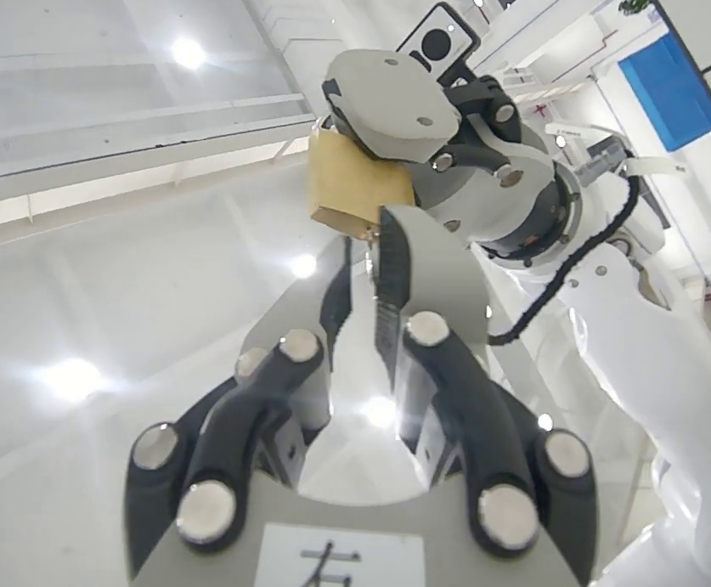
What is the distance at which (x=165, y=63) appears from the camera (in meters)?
3.094

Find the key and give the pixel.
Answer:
(376, 233)

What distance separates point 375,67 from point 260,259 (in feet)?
10.850

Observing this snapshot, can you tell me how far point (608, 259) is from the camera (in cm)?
27.4

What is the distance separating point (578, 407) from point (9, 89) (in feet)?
20.103

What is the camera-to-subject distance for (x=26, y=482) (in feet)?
6.572

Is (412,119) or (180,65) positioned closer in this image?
(412,119)

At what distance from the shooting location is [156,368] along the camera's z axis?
271.6 cm

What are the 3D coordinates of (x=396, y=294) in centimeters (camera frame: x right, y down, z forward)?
(1.0, 0.0, 10.1)

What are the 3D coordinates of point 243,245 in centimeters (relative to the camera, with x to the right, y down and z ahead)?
(-89.8, -40.1, 329.0)

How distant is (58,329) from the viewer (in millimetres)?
2387

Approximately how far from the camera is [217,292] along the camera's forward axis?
3.076 meters

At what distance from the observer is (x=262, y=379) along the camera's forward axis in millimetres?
83

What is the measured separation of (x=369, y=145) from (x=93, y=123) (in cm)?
334.4

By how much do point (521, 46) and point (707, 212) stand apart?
301.2 cm

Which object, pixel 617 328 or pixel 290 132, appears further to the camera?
pixel 290 132

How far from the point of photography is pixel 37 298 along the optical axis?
2.343 m

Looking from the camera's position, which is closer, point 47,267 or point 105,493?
point 105,493
